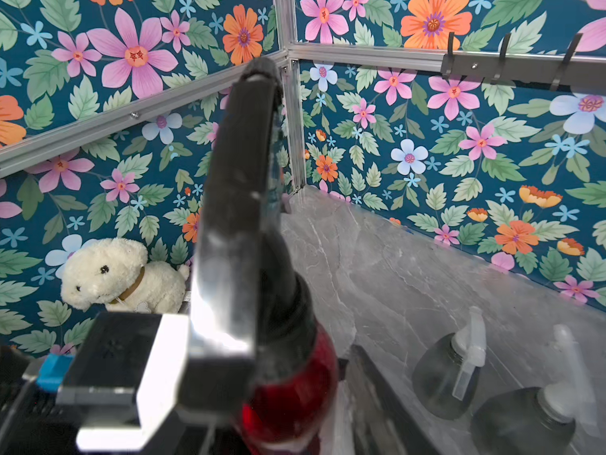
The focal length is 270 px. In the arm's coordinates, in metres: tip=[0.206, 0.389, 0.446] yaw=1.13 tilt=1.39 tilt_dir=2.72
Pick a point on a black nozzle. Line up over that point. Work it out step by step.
Black nozzle: pixel (240, 206)
Where the gripper would land: (281, 362)
Error right in the picture: about 0.001 m
Error up in the picture: about -0.007 m (measured in the arm's xy plane; from this camera angle, the point appears above the landing spot)
Picture right, in the arm's axes = (cos(yaw), sin(yaw)) = (cos(1.13), sin(1.13)) = (0.427, 0.904)
Picture up, in the arm's axes = (-sin(yaw), cos(yaw)) = (-0.904, 0.427)
Move = error right * picture right + error up * picture up = 0.001 * (0.427, 0.904) + (-0.007) * (-0.904, 0.427) = (0.007, -0.002) m
New position = tip + move = (0.206, 0.389) + (0.007, -0.002) = (0.213, 0.387) m
Distance to move = sqrt(0.007^2 + (-0.002)^2) = 0.007 m
Already lined up (within 0.02 m)? 0.007 < 0.02, so yes
